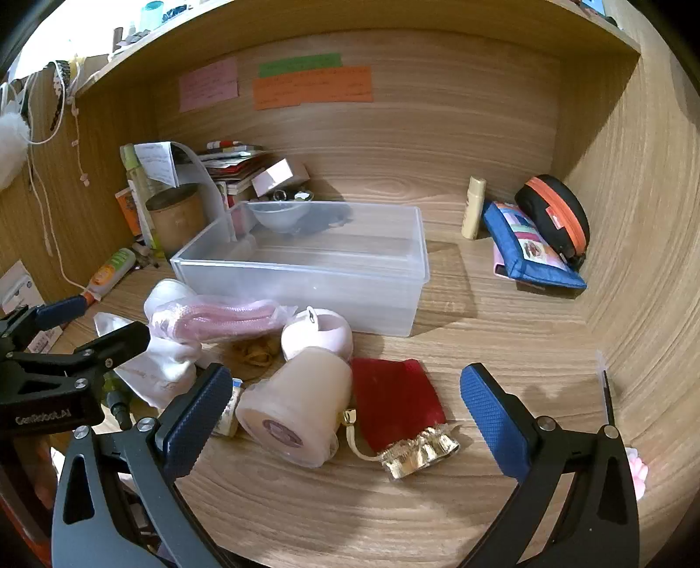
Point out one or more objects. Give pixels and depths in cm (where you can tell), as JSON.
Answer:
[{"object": "small cream bottle", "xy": [474, 208], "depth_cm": 37.0}, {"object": "black-orange case", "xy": [556, 214], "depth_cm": 25.2}, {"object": "blue pouch", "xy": [527, 249], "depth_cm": 26.9}, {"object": "pink round case", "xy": [317, 334], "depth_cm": 21.0}, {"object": "cream tape roll", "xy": [298, 406], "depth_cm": 13.7}, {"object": "clear plastic bin", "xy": [306, 280]}]

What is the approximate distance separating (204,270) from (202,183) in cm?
20.6

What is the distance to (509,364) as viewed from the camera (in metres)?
0.219

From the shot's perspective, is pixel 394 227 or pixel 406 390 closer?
pixel 406 390

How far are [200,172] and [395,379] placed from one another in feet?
1.250

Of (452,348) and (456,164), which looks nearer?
(452,348)

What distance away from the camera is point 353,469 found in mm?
160

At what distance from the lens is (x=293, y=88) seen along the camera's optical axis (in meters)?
0.349

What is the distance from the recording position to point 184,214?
33.0 centimetres

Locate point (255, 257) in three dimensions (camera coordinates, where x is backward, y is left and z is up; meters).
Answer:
(-0.383, 0.133, 0.050)

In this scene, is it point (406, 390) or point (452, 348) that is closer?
point (406, 390)

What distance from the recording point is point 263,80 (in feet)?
1.126

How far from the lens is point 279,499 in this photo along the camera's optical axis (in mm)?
140

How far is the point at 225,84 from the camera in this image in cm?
35.0

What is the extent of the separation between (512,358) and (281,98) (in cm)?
49.6

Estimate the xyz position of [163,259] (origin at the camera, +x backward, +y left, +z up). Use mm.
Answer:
(-401, 323, 55)

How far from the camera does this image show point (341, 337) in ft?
0.702

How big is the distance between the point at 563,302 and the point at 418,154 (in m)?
0.315
